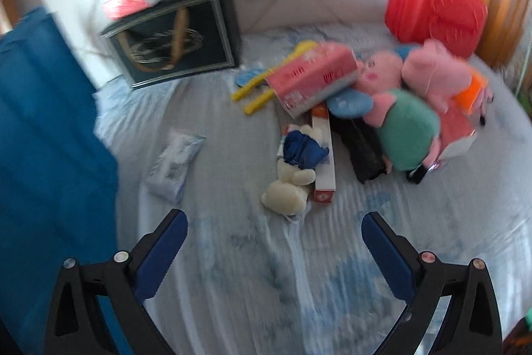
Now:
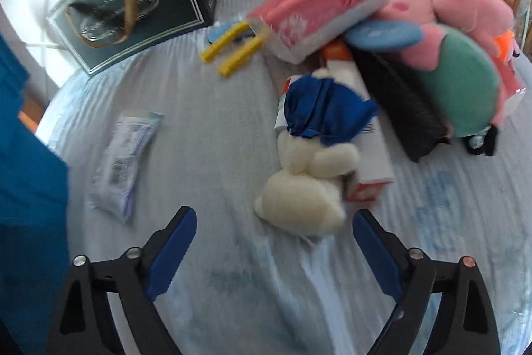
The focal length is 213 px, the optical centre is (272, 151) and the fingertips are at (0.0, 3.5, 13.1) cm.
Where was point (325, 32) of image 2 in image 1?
[313, 100]
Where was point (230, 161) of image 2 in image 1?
[248, 172]
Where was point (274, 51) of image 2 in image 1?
[281, 105]
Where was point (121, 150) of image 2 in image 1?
[177, 157]
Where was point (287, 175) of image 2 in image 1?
[280, 182]
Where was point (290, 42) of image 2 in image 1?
[290, 106]
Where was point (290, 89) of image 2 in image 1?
[287, 135]
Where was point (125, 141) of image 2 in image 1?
[180, 151]
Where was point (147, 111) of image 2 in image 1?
[193, 132]
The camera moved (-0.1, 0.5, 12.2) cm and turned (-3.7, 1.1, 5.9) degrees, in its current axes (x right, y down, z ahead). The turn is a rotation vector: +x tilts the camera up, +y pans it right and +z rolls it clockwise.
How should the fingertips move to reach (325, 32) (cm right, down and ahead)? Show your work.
Match in image 1: (313, 100)
Lens distortion: too large to triangulate
Depth by eye ~ 14.5 cm
Right of the camera ~ 4.2 cm
Down from the camera ~ -9.3 cm
From the fingertips = (right, down, depth) - fingertips = (4.2, -9.3, 14.5) - (0.0, 3.5, 13.1) = (4.2, -12.8, 1.4) cm
Between the fingers? no
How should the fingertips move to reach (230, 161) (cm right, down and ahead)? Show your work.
Match in image 1: (248, 172)
Lens distortion: too large to triangulate
Depth by eye ~ 16.8 cm
Right of the camera = (x - centre x) * depth / focal length = (230 - 272) * 16.8 / 213 = -3.3 cm
Down from the camera = (y - centre y) * depth / focal length = (161 - 151) * 16.8 / 213 = 0.8 cm
From the fingertips = (right, down, depth) - fingertips = (-3.3, 0.8, 16.8) - (0.0, 3.5, 13.1) = (-3.3, -2.7, 3.7) cm
Between the fingers? no
